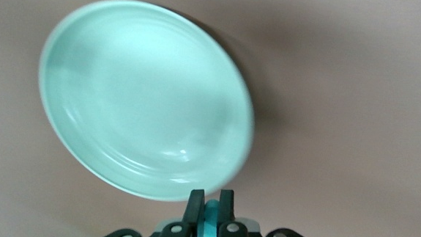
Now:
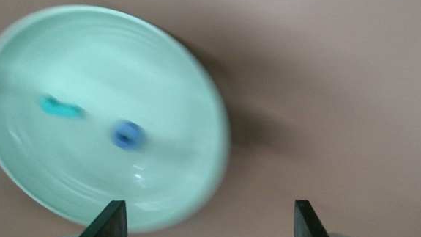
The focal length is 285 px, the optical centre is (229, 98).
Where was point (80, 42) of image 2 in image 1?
[120, 33]
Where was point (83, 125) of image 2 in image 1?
[126, 108]
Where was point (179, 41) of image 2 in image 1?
[209, 28]
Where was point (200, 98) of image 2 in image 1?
[231, 82]
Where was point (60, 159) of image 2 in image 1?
[109, 138]
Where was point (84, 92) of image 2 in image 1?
[126, 78]
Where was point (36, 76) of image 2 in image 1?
[85, 65]
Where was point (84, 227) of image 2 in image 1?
[133, 196]
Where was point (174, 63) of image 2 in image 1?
[205, 49]
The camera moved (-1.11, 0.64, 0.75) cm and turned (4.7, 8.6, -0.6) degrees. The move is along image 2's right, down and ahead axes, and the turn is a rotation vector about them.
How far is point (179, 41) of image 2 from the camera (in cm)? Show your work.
Same point in image 1: (209, 28)
Lens distortion: small
Corrected for the turn = (209, 28) rotated by (-4.7, -8.6, 0.6) degrees = (167, 51)
Parallax in x = 167 - 179 = -12 px
Pixels from centre = 167 - 229 = -62 px
Depth = (focal length * move right - pixels from centre * move ahead) / parallax = (285 * (-1.11) - (-62) * 0.75) / (-12) = (-316.35 - (-46.5)) / (-12) = -269.85 / (-12) = 22.5 cm
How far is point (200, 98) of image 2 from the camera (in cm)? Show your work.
Same point in image 1: (231, 82)
Lens distortion: small
Corrected for the turn = (231, 82) rotated by (-4.7, -8.6, 0.6) degrees = (188, 105)
Parallax in x = 188 - 200 = -12 px
Pixels from centre = 188 - 229 = -41 px
Depth = (focal length * move right - pixels from centre * move ahead) / parallax = (285 * (-1.11) - (-41) * 0.75) / (-12) = (-316.35 - (-30.75)) / (-12) = -285.6 / (-12) = 23.8 cm
